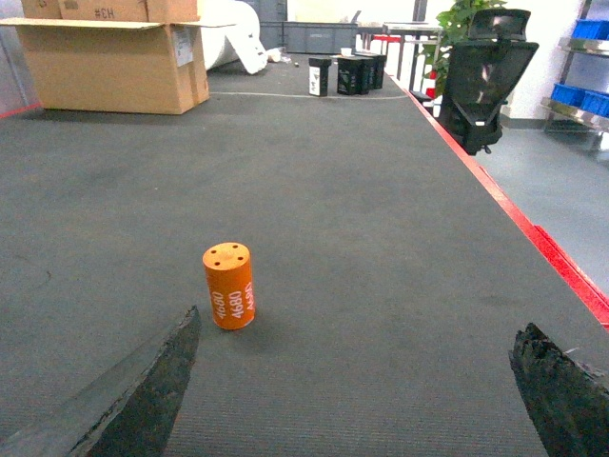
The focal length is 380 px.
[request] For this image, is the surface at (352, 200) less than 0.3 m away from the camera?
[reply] no
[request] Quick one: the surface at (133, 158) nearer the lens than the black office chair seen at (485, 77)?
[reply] yes
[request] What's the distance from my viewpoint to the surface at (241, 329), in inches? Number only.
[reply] 15.5
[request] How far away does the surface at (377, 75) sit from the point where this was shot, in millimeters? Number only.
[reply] 1524
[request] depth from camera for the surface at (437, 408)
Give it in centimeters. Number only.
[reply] 32.4
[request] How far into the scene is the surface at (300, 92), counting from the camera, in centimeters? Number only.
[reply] 148.3
